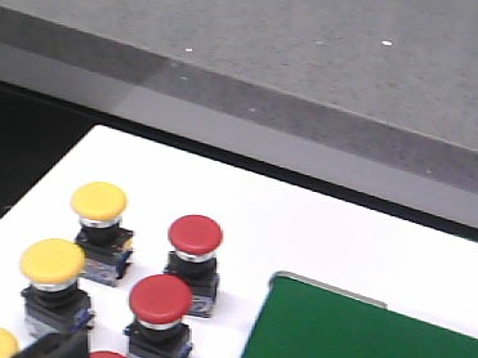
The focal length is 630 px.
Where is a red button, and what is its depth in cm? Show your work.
Position in the image: (195, 235)
Endpoints: (169, 235), (222, 235)
Span in the image = 222 - 169 = 53 px
Physical span ≈ 3.6 cm
Distance from the camera = focal length × physical span / span in the image = 630 × 3.6 / 53 = 42.8 cm
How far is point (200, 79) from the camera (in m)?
0.573
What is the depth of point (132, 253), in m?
0.493
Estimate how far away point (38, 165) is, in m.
0.704
